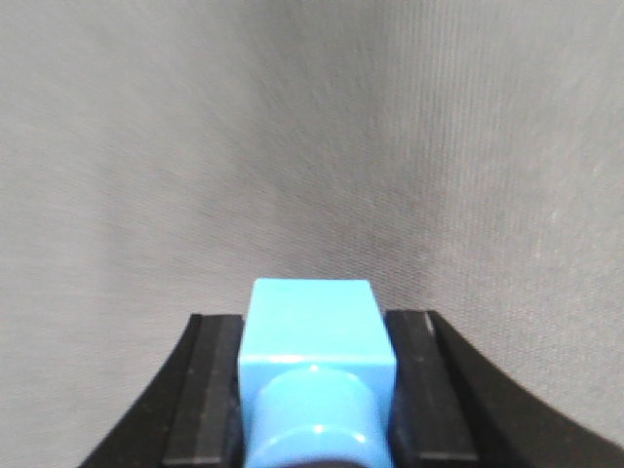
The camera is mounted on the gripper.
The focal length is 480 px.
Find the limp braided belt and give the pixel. no limp braided belt in this image
i need the depth for pixel column 72, row 22
Report lengths in cm. Round it. Just the number. 19
